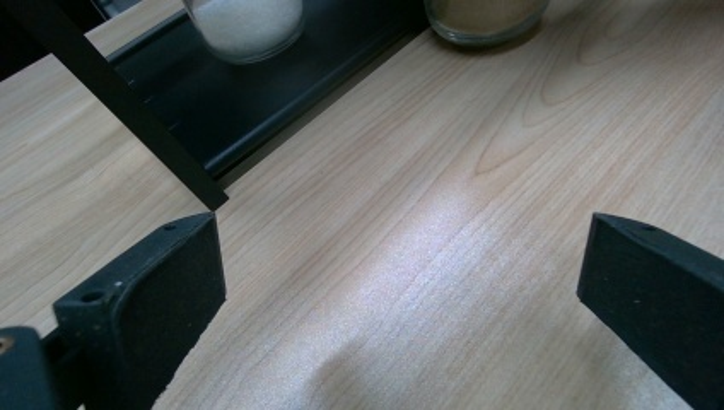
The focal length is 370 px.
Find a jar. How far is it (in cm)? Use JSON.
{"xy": [248, 29], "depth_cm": 20.0}
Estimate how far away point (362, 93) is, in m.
0.194
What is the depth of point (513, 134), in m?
0.149
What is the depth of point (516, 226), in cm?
12.4
